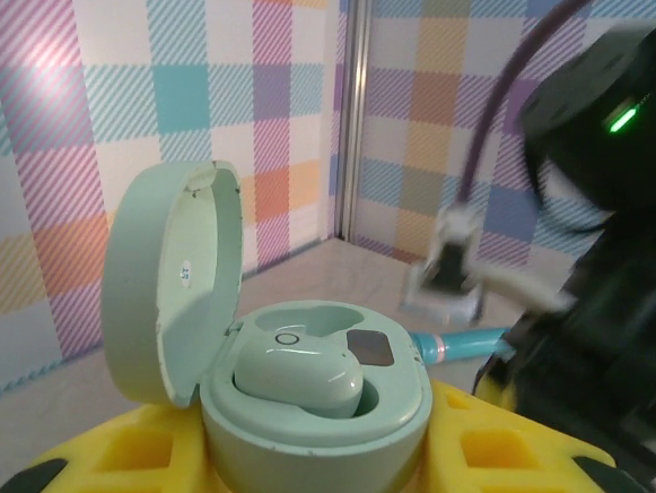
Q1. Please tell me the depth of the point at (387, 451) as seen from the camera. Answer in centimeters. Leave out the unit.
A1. 6.1

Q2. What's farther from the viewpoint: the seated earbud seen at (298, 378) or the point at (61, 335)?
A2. point at (61, 335)

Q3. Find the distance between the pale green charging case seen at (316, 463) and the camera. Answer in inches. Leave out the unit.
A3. 2.3

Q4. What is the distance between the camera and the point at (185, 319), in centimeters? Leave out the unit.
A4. 8.5

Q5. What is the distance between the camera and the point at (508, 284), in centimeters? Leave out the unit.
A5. 21.4

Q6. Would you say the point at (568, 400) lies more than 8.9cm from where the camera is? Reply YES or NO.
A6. YES.

